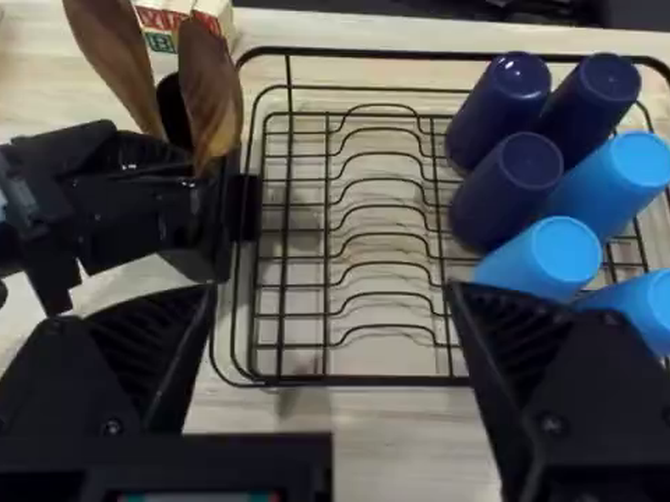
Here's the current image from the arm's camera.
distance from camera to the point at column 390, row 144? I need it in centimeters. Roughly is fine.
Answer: 54 cm.
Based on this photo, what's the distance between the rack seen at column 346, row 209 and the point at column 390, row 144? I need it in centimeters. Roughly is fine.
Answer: 9 cm.
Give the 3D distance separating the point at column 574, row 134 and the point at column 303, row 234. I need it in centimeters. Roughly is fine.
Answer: 26 cm.
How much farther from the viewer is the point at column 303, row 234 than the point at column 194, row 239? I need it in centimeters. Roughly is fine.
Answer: 14 cm.
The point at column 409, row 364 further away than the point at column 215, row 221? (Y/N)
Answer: Y.
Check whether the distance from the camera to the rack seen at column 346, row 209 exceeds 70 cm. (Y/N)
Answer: N.
